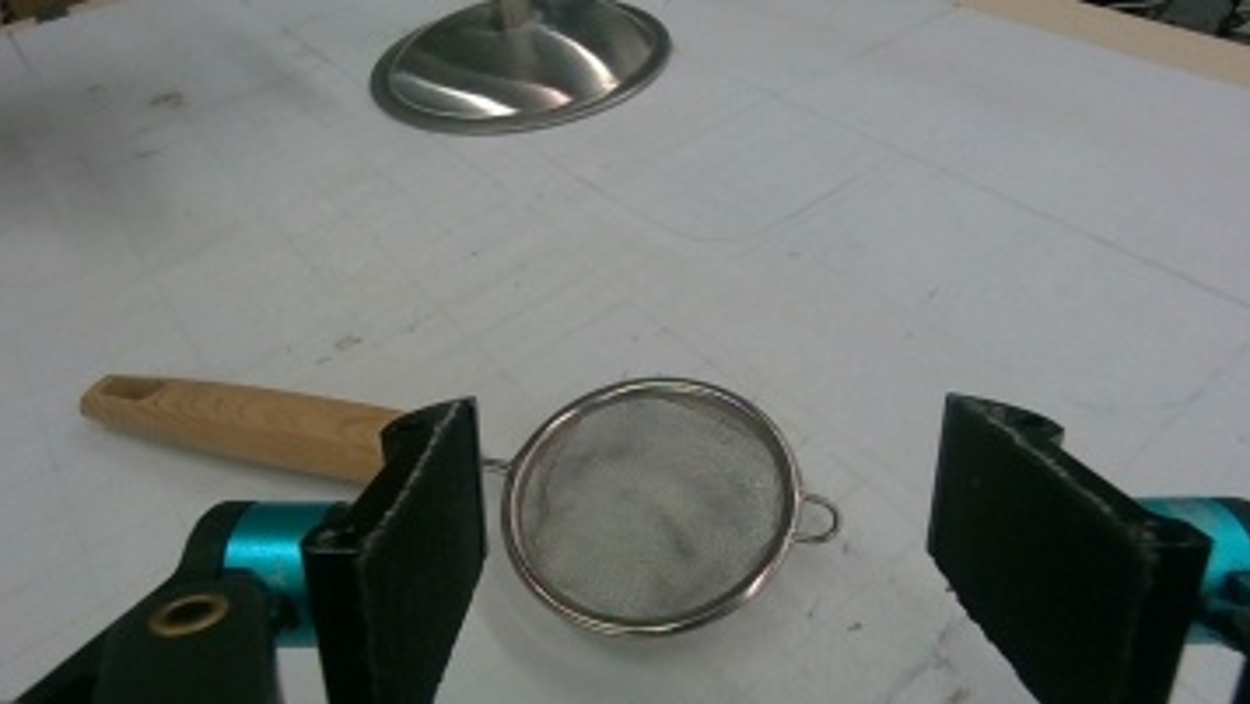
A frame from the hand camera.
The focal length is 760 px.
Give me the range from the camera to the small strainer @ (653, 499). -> 7.4 in
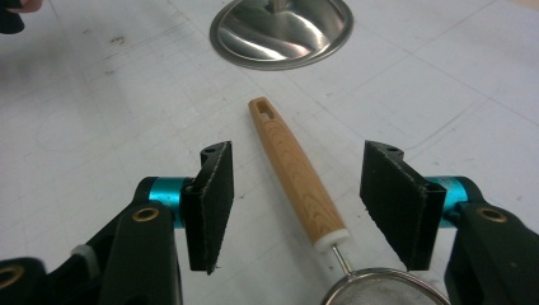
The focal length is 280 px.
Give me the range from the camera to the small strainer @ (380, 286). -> 5.4 in
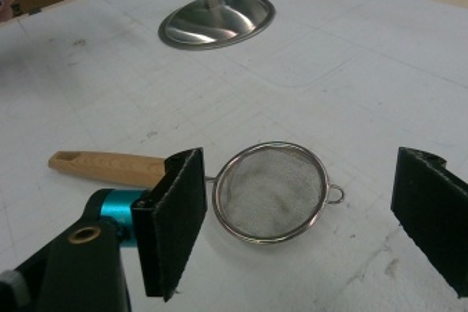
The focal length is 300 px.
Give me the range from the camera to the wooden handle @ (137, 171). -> 7.6 in
